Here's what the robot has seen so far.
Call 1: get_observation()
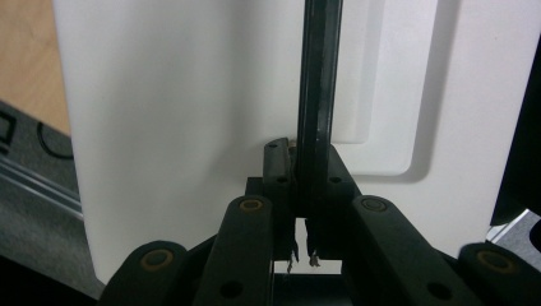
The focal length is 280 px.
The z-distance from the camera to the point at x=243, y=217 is 7.0cm.
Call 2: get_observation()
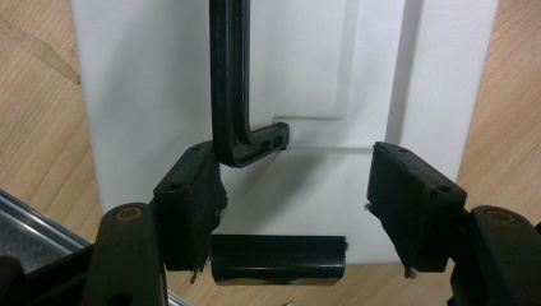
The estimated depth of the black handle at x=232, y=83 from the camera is 7.4cm.
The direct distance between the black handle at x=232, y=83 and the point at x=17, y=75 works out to 14.1cm.
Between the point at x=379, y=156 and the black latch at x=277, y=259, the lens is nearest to the point at x=379, y=156.
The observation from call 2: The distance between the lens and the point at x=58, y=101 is 14.6cm.
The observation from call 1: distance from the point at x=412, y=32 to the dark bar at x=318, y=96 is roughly 11.8cm
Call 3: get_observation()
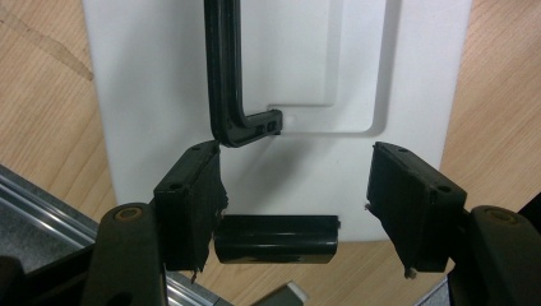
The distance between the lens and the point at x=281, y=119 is 13.9cm.
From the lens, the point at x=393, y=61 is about 13.2cm away.
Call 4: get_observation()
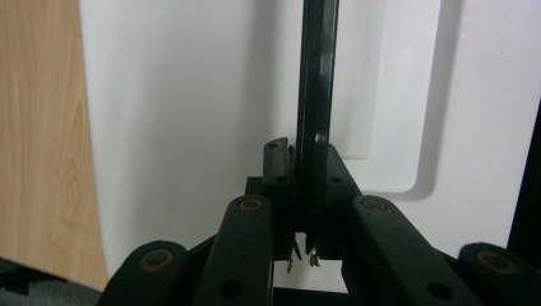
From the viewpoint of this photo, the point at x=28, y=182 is 35.0cm away.
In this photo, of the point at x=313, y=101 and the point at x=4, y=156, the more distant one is the point at x=4, y=156.
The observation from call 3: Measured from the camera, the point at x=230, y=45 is 7.7cm away.
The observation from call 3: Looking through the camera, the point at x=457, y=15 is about 12.5cm away.
